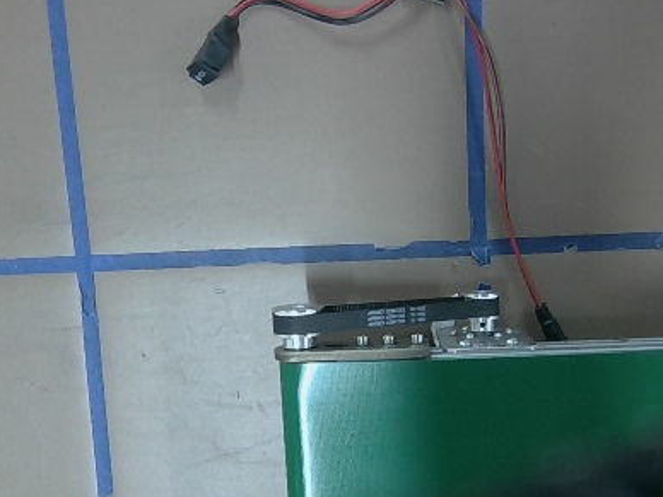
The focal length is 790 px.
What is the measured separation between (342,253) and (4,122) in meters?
0.216

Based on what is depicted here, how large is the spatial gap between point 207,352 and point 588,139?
0.854 ft

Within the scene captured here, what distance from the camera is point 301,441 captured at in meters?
0.413

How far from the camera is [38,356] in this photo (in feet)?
1.626

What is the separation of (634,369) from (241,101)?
0.265 metres

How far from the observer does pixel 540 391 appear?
1.317 ft

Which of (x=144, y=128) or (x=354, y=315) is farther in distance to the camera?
(x=144, y=128)

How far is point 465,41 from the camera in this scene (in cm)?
46.2

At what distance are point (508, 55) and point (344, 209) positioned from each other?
12.8cm

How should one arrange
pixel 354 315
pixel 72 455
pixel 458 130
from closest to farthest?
pixel 354 315 < pixel 458 130 < pixel 72 455

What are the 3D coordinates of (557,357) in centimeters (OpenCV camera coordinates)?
(11.6, 5.6, 40.0)

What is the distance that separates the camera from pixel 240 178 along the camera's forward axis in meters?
0.478

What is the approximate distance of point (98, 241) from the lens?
48.7 centimetres

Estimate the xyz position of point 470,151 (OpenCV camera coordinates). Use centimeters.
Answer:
(8.1, -5.7, 46.7)

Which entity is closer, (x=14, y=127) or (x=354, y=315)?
(x=354, y=315)

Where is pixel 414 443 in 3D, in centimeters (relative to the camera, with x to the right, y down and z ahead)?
(4.3, 10.2, 40.9)

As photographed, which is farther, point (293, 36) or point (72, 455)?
point (72, 455)

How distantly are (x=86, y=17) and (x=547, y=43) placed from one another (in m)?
0.266

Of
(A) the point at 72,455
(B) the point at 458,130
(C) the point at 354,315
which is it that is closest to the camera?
(C) the point at 354,315

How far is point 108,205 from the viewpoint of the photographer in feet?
1.589

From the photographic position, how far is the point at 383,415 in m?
0.409

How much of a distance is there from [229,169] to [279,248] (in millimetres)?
55

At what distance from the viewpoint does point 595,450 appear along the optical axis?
1.319 ft
